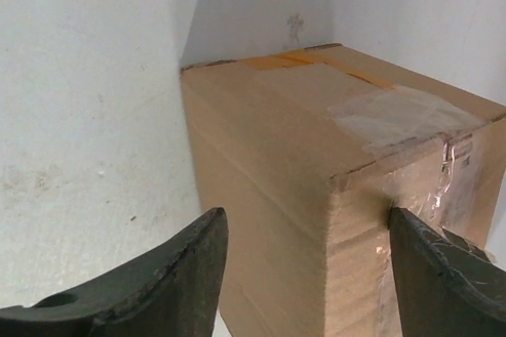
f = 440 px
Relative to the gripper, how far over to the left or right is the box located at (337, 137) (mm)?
right: 10

